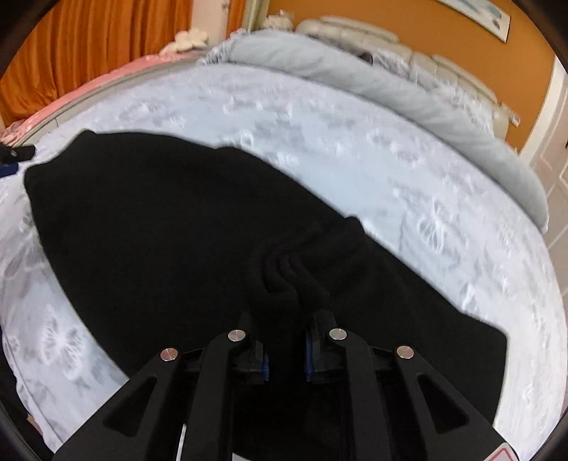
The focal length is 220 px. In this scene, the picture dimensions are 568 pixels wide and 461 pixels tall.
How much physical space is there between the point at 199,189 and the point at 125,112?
1.379 feet

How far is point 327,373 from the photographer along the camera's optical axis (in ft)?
0.21

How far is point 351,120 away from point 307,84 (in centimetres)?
33.6

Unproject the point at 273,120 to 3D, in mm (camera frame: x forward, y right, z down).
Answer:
(366, -23, -220)

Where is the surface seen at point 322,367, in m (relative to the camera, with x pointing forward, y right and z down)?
(0.066, 0.013, 0.045)

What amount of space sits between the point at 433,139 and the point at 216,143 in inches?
26.90

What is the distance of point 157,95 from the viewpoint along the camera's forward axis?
16.55 inches

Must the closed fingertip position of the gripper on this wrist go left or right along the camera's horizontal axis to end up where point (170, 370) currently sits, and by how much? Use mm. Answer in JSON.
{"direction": "left", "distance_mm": 40}

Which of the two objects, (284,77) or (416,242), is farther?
(284,77)

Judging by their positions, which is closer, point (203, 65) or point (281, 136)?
point (281, 136)

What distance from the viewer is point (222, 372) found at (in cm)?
5.8

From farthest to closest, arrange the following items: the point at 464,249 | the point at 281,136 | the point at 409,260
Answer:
the point at 281,136 → the point at 464,249 → the point at 409,260

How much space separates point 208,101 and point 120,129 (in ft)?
0.67

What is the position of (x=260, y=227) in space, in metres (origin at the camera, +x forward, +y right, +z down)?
(0.167, -0.020, -0.009)

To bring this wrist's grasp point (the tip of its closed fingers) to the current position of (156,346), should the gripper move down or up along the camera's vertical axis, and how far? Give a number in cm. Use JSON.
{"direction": "down", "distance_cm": 3.0}

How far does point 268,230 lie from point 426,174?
36.2cm

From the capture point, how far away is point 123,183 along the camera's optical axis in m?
0.17

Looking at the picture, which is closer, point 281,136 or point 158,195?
point 158,195

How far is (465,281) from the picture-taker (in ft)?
0.67

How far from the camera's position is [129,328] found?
0.354ft

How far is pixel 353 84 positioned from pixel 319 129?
50.6 cm

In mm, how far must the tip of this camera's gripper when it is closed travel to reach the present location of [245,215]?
79

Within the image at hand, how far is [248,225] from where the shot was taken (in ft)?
0.55

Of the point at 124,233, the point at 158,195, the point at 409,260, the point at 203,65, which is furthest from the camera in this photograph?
the point at 203,65

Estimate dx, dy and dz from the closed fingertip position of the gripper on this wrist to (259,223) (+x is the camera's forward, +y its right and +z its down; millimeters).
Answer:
(41, -22, -48)

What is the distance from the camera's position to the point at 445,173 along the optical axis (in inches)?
15.39

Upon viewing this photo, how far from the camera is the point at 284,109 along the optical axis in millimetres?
414
